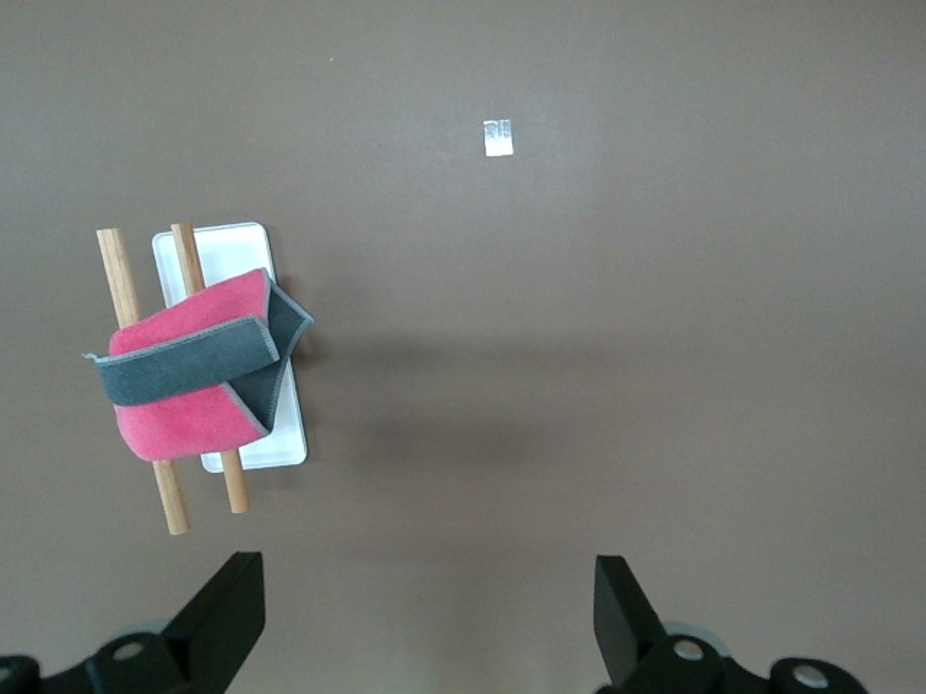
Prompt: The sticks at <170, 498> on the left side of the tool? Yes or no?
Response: Yes.

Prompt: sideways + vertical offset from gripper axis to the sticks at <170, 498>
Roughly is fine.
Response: The gripper should go 9 inches left and 3 inches down.

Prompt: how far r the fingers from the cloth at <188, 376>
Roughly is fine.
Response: 13 inches from the fingertips.

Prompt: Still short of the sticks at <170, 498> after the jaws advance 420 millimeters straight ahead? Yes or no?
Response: No.

